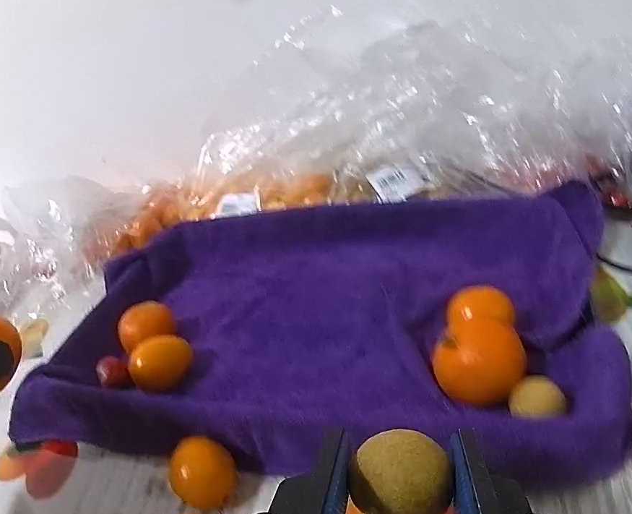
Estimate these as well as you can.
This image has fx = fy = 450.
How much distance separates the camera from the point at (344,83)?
43.2 centimeters
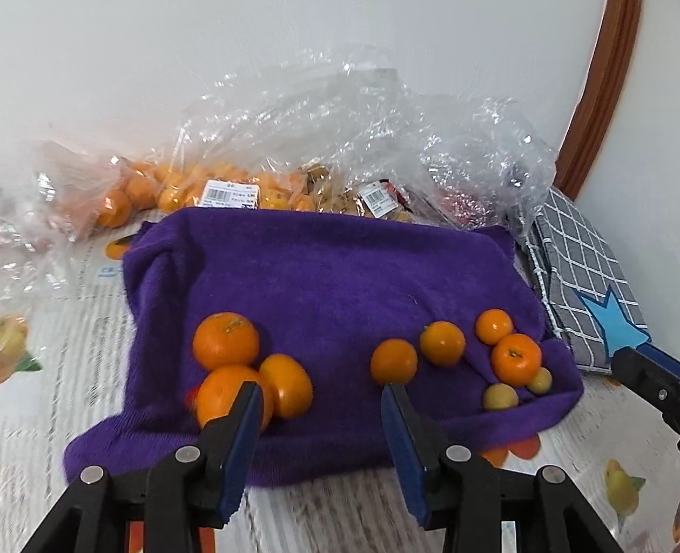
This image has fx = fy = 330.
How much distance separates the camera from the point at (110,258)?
24.9 centimeters
